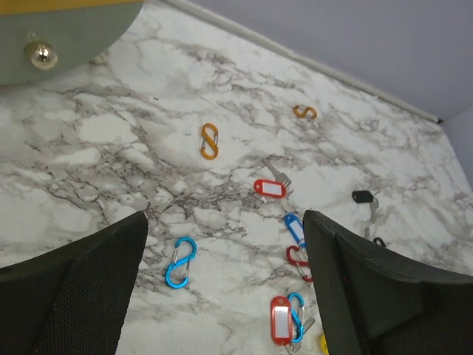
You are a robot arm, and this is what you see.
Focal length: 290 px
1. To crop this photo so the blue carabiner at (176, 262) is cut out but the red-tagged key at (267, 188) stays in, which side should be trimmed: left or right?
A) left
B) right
A
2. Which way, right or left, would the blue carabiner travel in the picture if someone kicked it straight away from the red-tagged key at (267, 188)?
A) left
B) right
A
